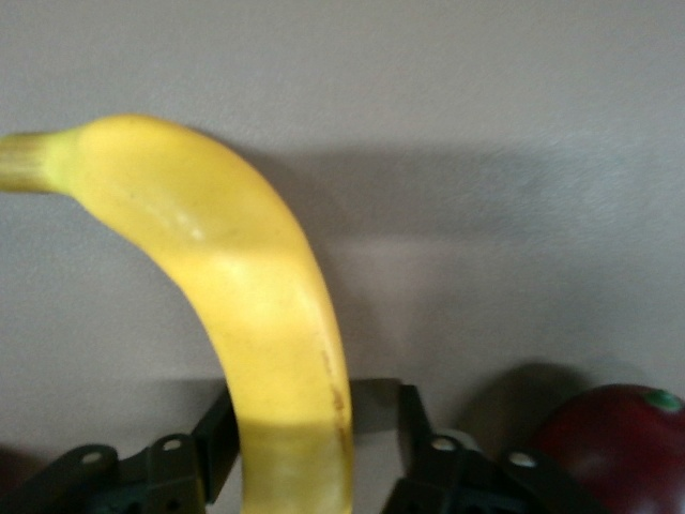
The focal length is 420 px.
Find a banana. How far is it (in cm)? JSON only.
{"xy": [161, 182], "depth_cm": 10.7}
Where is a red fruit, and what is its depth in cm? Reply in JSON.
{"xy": [617, 436], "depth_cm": 12.4}
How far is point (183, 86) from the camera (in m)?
0.135
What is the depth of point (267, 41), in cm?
13.4
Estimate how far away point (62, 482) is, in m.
0.096
